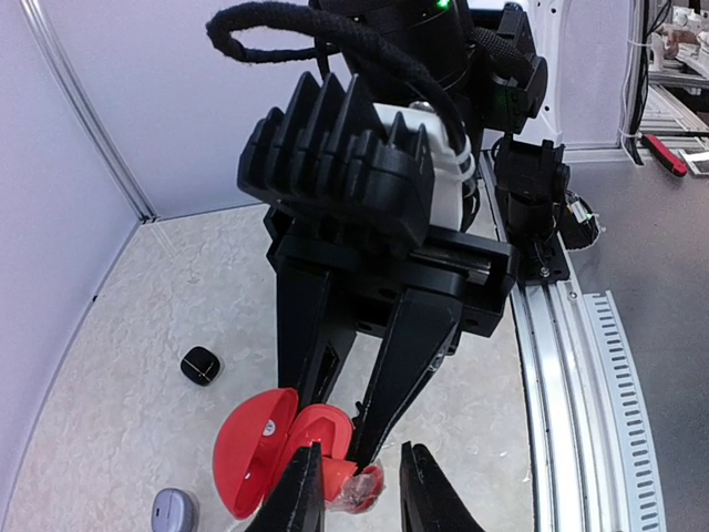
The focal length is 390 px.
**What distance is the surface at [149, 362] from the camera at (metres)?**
Looks like 0.497 meters.

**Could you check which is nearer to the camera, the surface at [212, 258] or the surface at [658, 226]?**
Going with the surface at [658, 226].

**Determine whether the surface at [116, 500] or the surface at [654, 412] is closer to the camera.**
Closer: the surface at [654, 412]

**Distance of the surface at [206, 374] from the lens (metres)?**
Estimated at 0.445 meters.

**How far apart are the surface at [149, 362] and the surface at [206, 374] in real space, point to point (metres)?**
I'd say 0.125 meters.

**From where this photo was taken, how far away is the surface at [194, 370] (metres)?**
Roughly 0.446 meters from the viewpoint.

